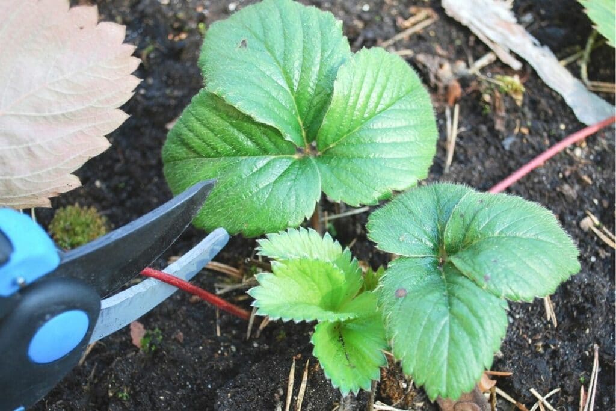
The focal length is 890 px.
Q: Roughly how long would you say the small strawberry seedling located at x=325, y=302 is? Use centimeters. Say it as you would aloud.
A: Five centimetres
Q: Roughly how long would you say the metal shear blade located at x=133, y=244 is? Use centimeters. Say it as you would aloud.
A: Five centimetres
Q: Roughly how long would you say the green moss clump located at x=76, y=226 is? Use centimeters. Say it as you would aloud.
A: Two centimetres
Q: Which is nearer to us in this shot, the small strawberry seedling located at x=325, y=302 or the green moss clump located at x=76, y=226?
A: The small strawberry seedling
